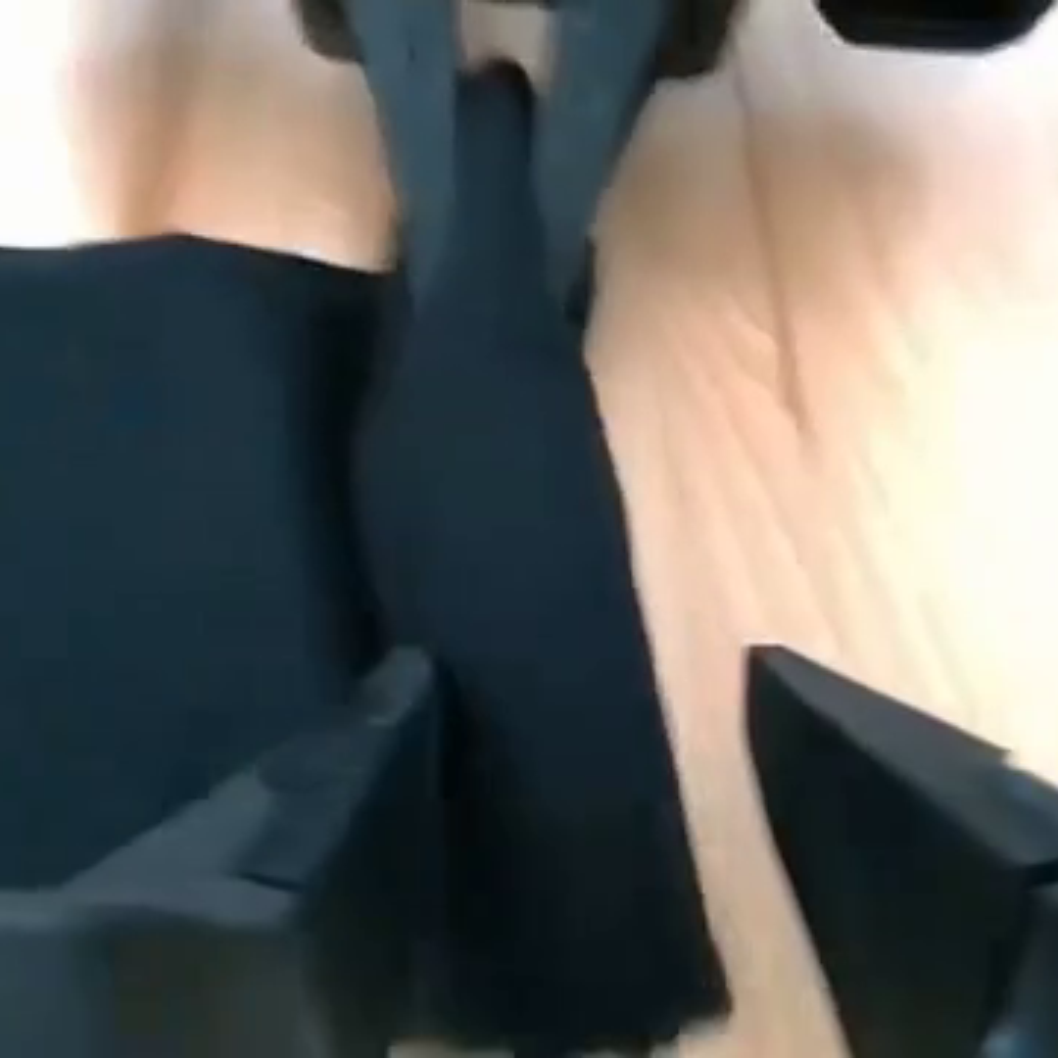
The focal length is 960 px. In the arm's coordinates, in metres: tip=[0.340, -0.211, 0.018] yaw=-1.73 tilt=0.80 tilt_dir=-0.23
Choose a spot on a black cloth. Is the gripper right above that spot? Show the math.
Black cloth: at (580, 971)
Where the gripper would land: (555, 765)
Offset right in the picture: about 0.003 m
Offset up in the picture: about -0.027 m
Picture right, in the arm's axes = (cos(yaw), sin(yaw)) = (cos(-1.73), sin(-1.73)) = (-0.159, -0.987)
Picture up, in the arm's axes = (-sin(yaw), cos(yaw)) = (0.987, -0.159)
Move = offset right * picture right + offset up * picture up = 0.003 * (-0.159, -0.987) + (-0.027) * (0.987, -0.159) = (-0.027, 0.001) m
New position = tip + move = (0.340, -0.211) + (-0.027, 0.001) = (0.313, -0.210) m
Length of the move = sqrt((-0.027)^2 + 0.001^2) = 0.027 m
Lined up (within 0.02 m)? 0.027 >= 0.02, so no
